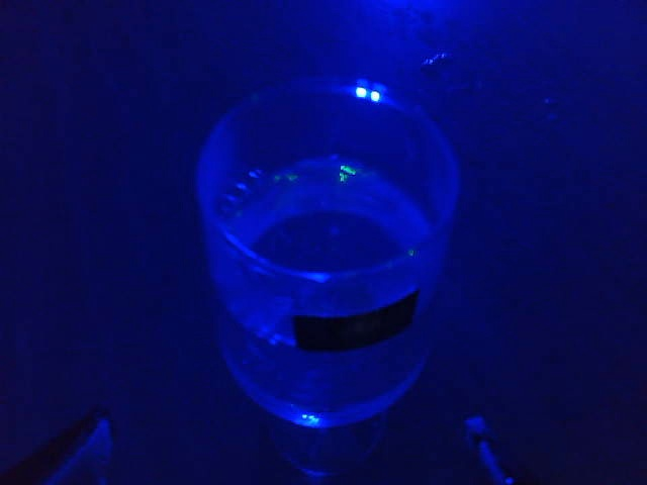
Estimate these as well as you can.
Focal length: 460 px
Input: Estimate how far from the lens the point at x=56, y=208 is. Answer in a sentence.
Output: Its depth is about 0.375 metres.
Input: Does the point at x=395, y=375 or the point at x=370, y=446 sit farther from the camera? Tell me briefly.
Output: the point at x=370, y=446
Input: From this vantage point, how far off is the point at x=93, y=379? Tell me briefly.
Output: Roughly 0.300 metres from the viewpoint.
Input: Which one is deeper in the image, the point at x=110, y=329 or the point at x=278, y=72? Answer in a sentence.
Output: The farther one is the point at x=278, y=72.
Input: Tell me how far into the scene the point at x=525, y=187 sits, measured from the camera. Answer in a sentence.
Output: The point at x=525, y=187 sits about 0.387 metres away.
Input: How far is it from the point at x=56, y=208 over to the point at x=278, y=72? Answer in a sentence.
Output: The distance is about 0.242 metres.
